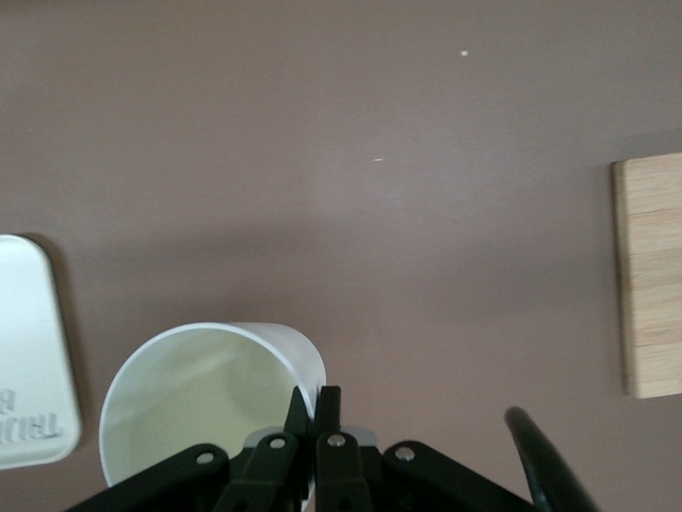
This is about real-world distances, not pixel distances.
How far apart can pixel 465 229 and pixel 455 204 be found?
1.04 inches

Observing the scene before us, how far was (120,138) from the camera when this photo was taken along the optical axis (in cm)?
37.7

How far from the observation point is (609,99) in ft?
1.283

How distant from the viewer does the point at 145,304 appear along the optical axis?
39.4cm

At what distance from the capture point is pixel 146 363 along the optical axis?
15.0 centimetres

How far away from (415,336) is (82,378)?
1.075ft

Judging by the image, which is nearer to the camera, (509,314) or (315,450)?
(315,450)

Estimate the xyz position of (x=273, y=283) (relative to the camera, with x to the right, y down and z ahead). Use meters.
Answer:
(-0.067, 0.024, 0.396)

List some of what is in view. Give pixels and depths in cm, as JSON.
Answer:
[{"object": "cup", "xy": [203, 400], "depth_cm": 18.7}]

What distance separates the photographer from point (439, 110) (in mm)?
385

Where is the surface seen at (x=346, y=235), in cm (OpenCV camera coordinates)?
(0.3, -2.1, 39.4)

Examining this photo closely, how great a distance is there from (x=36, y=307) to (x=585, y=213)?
0.535 m

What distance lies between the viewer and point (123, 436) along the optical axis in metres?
0.146

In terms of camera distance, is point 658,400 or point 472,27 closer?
point 472,27

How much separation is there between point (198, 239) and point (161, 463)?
0.304m

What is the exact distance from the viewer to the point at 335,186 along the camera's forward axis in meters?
0.389

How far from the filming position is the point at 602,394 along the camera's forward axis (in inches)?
16.59

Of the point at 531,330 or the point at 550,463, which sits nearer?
the point at 550,463
